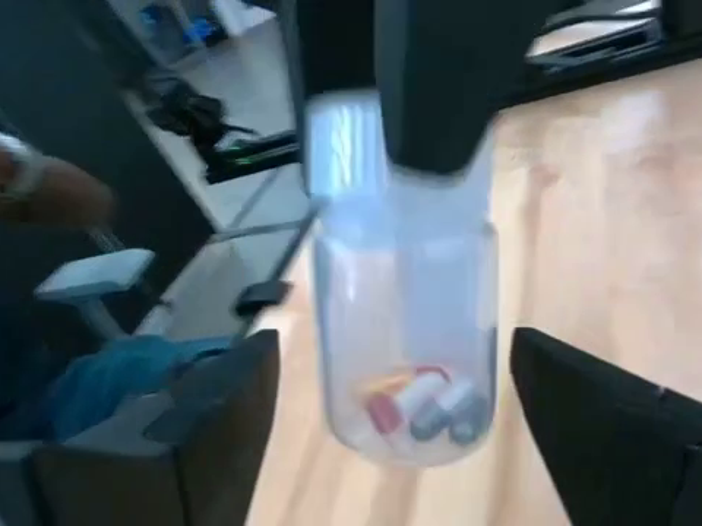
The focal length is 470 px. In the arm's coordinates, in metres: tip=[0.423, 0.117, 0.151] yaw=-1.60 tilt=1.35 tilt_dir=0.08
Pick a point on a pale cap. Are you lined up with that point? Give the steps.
Pale cap: pixel (344, 132)
Where the gripper would land, going straight down: (394, 345)
Error right in the image ≈ 0.011 m, ignoring height (the point only appears left of the landing spot because of the viewpoint)
Error up in the image ≈ 0.006 m
Image right, in the arm's axes = (cos(yaw), sin(yaw)) = (cos(-1.60), sin(-1.60)) = (-0.029, -1.000)
Image up, in the arm's axes = (-sin(yaw), cos(yaw)) = (1.000, -0.029)
Move = error right * image right + error up * image up = 0.011 * (-0.029, -1.000) + 0.006 * (1.000, -0.029) = (0.006, -0.011) m
Goal = tip + move = (0.423, 0.117) + (0.006, -0.011) = (0.429, 0.106) m
Length of the move = sqrt(0.006^2 + (-0.011)^2) = 0.013 m
Lined up (within 0.02 m)? 0.013 < 0.02, so yes
